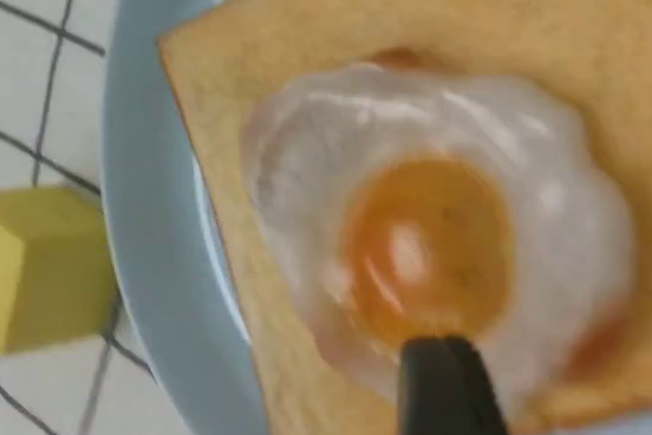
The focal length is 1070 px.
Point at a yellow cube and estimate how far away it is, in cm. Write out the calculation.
Pixel: (27, 272)
Endpoints: (8, 192), (36, 347)
Size in pixels = √((36 − 8)² + (347 − 192)²) = 158 px
Physical size ≈ 4.3 cm
Depth = focal length × physical size / size in pixels = 1070 × 4.3 / 158 = 29.1 cm
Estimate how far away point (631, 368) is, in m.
0.183
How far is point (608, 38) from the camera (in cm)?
18.1
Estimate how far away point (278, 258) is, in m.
0.234
